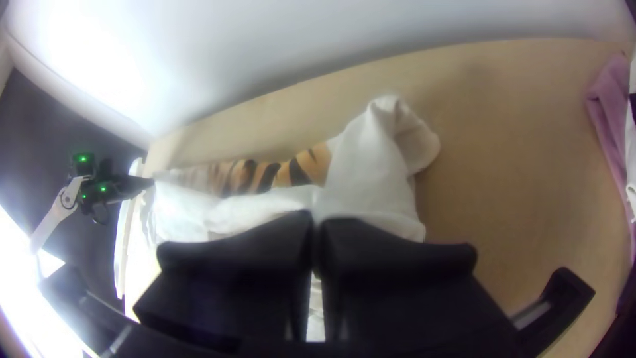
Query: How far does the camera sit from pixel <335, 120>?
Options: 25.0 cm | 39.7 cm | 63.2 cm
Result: 25.0 cm
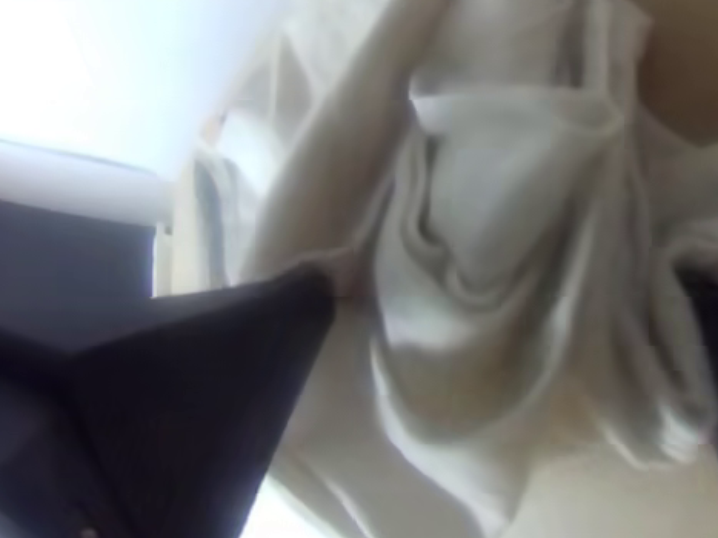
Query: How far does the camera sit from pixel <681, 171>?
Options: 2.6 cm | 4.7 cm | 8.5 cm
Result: 8.5 cm
